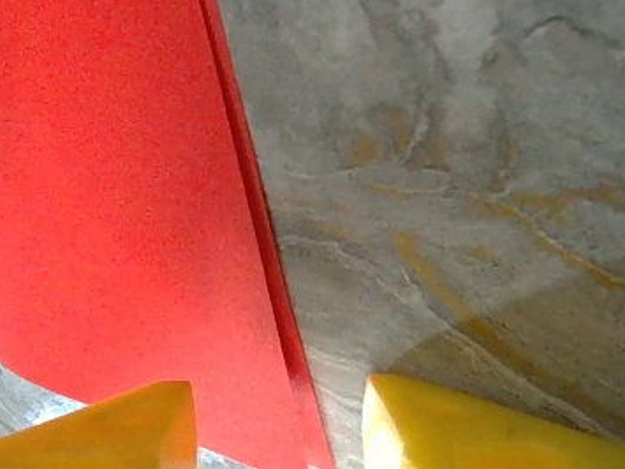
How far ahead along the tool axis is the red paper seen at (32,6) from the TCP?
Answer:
2.9 cm
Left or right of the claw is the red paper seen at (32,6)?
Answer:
Left
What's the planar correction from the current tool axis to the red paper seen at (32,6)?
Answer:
Left: 3.6 cm and up: 4.8 cm
